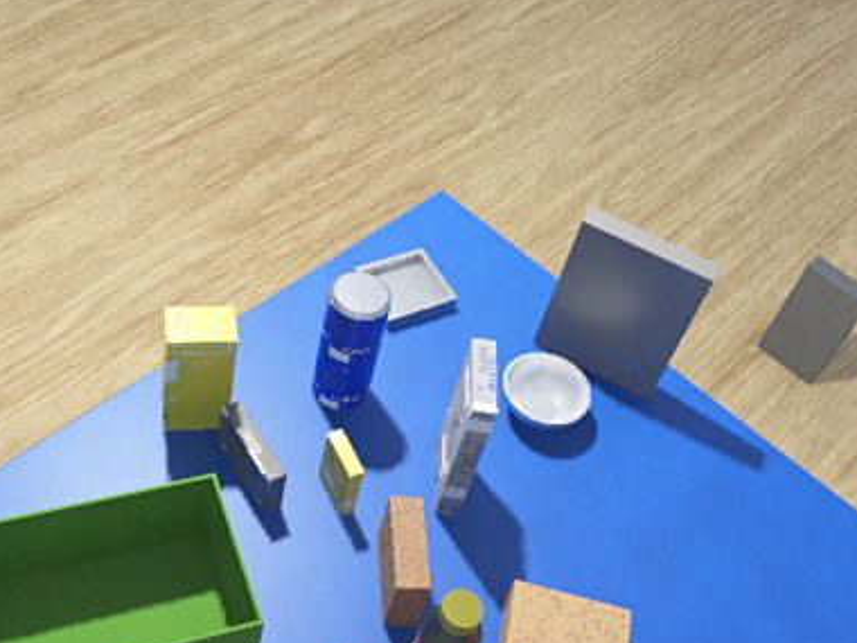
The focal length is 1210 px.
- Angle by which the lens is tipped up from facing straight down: 42°
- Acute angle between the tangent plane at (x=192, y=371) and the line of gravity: 0°
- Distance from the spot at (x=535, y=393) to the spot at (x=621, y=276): 14 cm
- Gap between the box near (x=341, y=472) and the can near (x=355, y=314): 6 cm
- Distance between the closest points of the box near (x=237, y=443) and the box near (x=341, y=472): 4 cm
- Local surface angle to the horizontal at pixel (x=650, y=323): 90°
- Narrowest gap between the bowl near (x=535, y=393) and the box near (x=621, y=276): 3 cm
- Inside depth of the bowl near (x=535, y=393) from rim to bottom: 3 cm
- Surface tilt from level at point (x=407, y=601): 90°
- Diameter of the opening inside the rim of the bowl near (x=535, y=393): 8 cm
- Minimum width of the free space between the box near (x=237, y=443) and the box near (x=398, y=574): 8 cm
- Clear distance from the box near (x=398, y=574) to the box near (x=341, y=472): 3 cm
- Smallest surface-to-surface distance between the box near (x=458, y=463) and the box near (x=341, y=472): 7 cm
